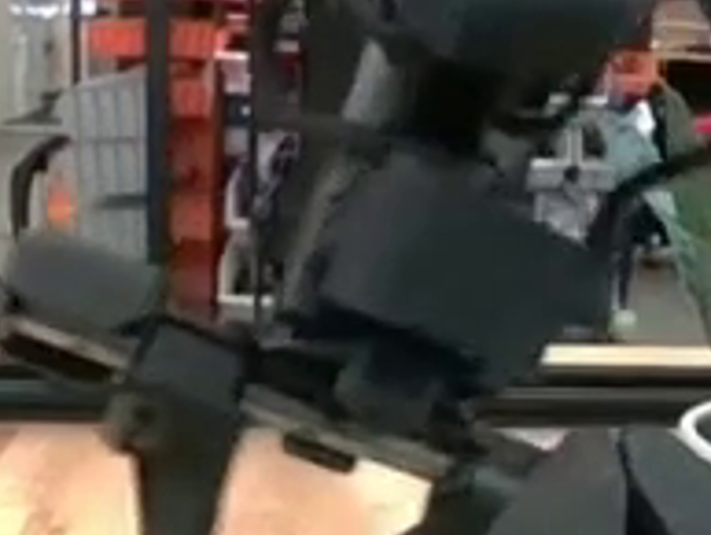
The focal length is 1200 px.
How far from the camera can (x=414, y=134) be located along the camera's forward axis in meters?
0.304

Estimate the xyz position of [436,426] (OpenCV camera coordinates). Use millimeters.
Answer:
(21, 40, 302)

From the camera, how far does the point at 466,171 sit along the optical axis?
0.268 meters

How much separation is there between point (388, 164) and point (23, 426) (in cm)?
53.3

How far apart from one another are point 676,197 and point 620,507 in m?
0.425

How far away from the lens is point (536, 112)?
0.298 metres

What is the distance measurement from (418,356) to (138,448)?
72mm

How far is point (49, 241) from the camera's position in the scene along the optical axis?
283 mm

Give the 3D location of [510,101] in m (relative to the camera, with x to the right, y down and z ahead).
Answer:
(0.039, -0.041, 0.295)

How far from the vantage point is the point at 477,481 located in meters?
0.298

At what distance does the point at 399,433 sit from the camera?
301 mm

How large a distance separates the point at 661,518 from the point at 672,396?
27.89 inches

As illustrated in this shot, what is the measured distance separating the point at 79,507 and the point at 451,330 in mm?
419

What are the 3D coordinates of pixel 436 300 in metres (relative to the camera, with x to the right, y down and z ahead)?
(0.018, 0.007, 0.257)

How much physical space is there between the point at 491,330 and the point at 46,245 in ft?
0.343

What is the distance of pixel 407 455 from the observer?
309mm

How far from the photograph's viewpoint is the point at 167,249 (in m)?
2.807

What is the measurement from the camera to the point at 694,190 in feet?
1.583
